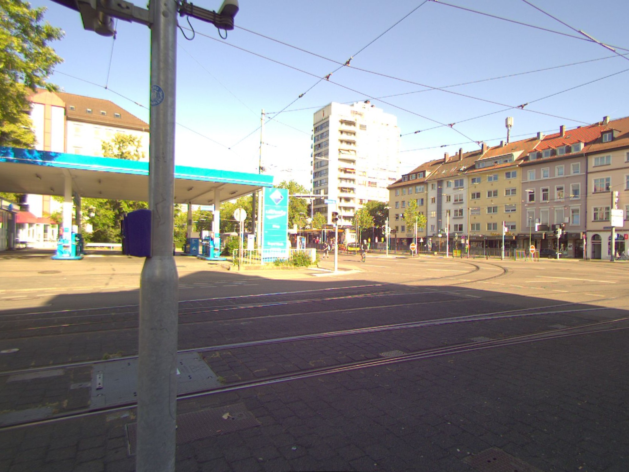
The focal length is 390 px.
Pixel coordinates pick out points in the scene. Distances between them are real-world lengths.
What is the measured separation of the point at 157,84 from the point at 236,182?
23469 mm

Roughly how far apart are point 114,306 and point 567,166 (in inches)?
2528

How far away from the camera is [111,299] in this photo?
8.61m

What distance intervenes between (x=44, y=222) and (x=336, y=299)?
175 feet

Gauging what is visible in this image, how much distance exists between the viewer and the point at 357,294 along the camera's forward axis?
958 cm

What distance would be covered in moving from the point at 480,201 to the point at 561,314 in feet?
220

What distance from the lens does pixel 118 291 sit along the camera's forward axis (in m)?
10.5

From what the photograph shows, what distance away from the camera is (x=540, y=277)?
14529mm

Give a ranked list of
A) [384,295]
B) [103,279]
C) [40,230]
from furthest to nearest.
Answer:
[40,230] > [103,279] > [384,295]

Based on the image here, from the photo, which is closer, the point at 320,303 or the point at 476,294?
the point at 320,303

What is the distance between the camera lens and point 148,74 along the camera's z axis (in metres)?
1.61

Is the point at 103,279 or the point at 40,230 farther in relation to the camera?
the point at 40,230

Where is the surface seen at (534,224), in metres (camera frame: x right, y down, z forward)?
(34.50, -1.76, 59.44)

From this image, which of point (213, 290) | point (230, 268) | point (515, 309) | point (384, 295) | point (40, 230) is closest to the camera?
point (515, 309)

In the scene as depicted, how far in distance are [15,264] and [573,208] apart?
2506 inches

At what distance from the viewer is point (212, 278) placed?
14713 millimetres

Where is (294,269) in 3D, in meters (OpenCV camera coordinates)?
(-0.90, 1.49, 17.98)

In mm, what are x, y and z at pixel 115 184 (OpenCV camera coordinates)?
(-13427, -3364, 26735)

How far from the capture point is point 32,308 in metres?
7.35

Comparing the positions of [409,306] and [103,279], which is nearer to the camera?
[409,306]

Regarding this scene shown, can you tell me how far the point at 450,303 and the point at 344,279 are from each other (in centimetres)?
543

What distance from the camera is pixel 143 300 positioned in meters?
8.47

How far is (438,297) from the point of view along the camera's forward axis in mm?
9159
